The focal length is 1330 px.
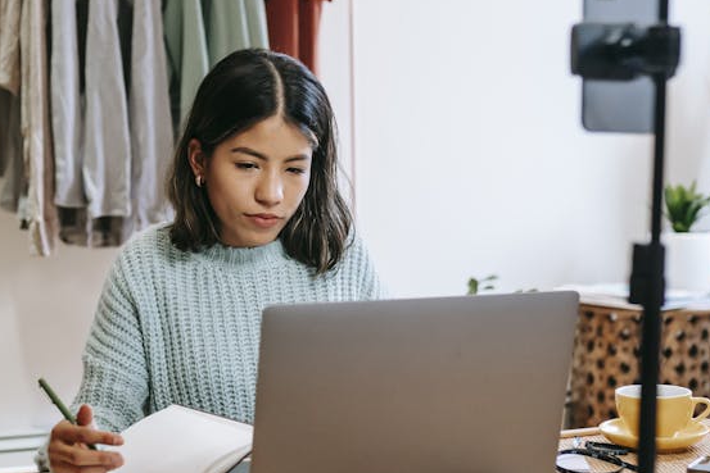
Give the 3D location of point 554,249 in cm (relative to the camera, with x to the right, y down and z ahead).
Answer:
(57, 4, 389)

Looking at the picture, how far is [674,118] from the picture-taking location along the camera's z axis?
4.01 metres

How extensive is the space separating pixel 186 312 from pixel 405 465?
0.54 metres

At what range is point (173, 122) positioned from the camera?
3165 mm

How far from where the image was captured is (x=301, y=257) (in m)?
1.92

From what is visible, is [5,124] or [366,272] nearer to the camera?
[366,272]

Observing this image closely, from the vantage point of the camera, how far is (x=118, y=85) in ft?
9.85

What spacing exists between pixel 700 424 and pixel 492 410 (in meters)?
0.50

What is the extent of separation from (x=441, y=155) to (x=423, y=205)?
0.49ft

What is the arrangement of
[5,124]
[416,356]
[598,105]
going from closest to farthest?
[598,105], [416,356], [5,124]

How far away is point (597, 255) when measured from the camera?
3950 mm

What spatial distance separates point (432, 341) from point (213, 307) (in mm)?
571

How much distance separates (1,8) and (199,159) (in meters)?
1.38

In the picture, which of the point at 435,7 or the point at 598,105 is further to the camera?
the point at 435,7

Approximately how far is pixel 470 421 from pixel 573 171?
2.59 meters

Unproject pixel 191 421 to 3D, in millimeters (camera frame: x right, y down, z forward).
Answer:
(-189, 214, 1550)

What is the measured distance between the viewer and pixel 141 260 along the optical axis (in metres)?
1.82

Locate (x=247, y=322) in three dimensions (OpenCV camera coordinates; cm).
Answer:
(-15, 12, 185)

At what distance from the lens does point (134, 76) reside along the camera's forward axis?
3.02 meters

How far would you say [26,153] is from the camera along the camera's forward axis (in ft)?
9.70

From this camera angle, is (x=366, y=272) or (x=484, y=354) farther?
(x=366, y=272)

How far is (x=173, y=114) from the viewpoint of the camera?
124 inches

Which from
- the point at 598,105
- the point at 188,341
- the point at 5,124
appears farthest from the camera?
the point at 5,124
